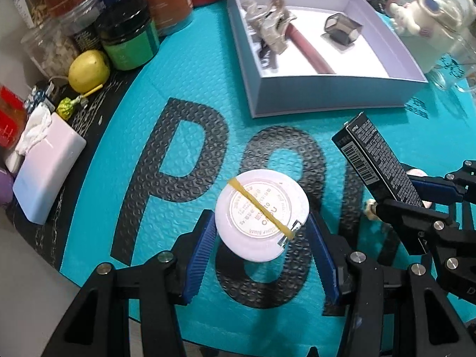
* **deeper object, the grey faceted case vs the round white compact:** grey faceted case
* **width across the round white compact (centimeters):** 4.9
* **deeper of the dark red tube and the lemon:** dark red tube
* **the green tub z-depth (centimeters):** 18.3
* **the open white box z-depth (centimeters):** 19.8
